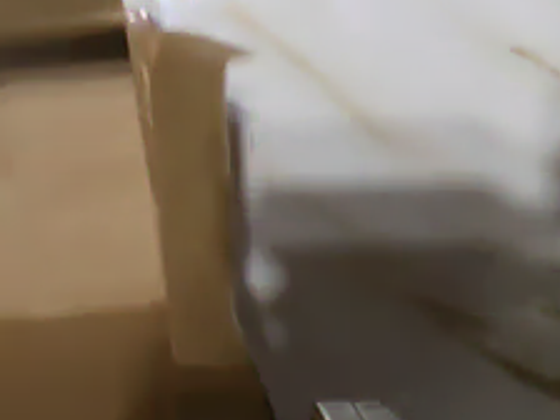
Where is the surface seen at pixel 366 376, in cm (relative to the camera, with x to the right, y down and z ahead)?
(3.5, 6.7, 46.8)

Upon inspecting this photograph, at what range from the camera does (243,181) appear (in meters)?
0.454

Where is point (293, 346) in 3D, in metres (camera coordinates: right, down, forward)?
(0.005, 0.055, 0.465)

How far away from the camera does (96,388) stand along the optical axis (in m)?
0.365

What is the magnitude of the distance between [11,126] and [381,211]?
0.497 feet

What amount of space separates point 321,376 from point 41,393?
13.9cm

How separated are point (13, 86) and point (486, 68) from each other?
0.611ft

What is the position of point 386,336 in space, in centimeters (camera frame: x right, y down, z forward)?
(4.3, 5.1, 46.7)

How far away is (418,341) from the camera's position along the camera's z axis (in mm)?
468

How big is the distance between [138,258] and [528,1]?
0.602 ft

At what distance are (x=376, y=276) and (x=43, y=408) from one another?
0.535 feet

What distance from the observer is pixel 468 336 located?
1.539 ft

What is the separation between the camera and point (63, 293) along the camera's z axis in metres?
0.447

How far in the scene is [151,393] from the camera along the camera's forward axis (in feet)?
1.181

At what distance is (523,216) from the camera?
1.522 ft

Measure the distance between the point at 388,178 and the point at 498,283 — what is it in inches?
2.42

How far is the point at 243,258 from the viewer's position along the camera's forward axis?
0.460 metres

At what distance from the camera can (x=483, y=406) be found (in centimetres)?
47.3
